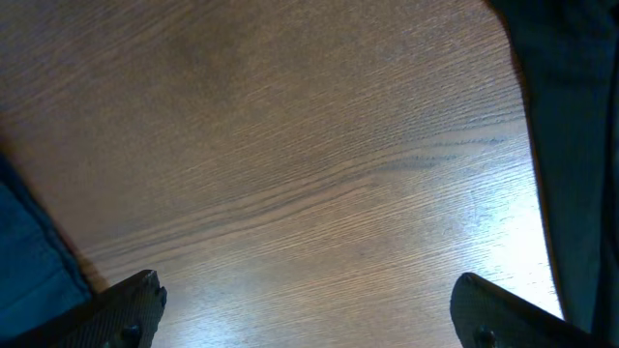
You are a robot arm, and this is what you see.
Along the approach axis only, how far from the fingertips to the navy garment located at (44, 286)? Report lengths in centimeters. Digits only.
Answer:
17.8
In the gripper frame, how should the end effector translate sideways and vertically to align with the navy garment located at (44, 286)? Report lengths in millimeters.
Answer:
left: 282 / down: 177
